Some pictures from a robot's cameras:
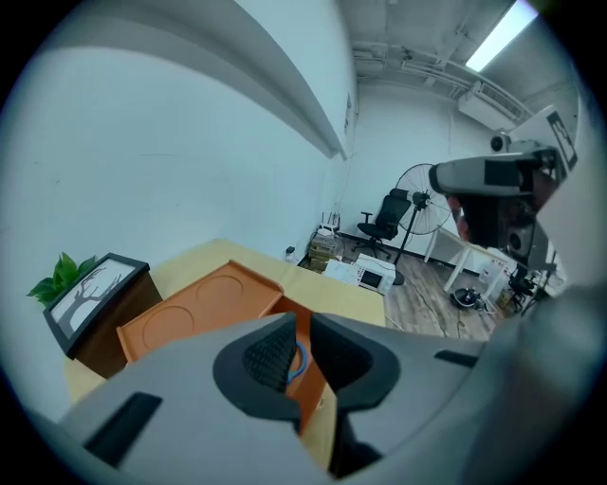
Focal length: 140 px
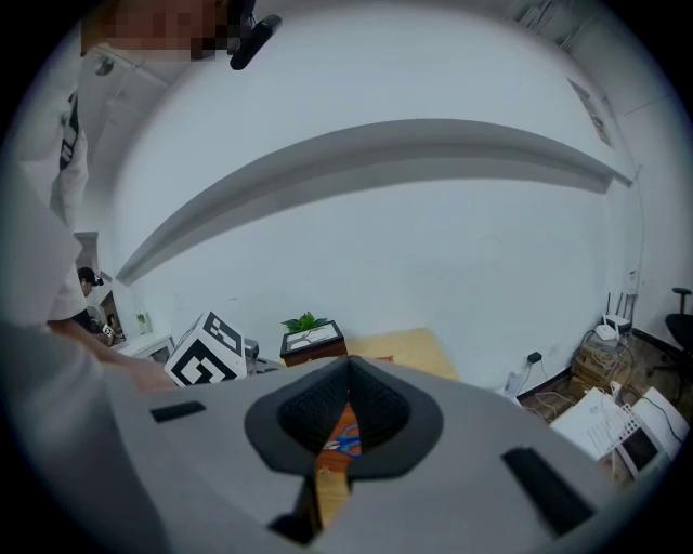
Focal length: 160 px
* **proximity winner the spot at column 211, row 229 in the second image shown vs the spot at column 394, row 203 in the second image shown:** the spot at column 394, row 203 in the second image shown
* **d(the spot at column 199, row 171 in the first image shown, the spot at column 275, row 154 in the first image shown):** 0.48 m
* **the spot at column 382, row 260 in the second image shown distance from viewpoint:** 0.62 m
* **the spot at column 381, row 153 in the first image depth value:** 2.22 m
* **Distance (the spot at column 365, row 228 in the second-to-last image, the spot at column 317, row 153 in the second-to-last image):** 1.46 m
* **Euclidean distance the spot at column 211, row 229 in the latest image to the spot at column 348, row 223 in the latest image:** 0.74 m
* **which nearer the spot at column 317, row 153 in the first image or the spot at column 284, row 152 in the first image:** the spot at column 284, row 152 in the first image
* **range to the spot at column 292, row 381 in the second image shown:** 0.07 m
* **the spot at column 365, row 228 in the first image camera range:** 2.27 m
